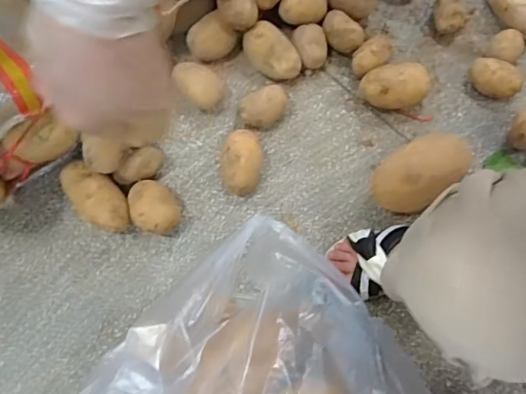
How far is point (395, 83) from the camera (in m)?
0.730
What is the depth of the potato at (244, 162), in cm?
73.4
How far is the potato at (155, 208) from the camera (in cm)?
72.0
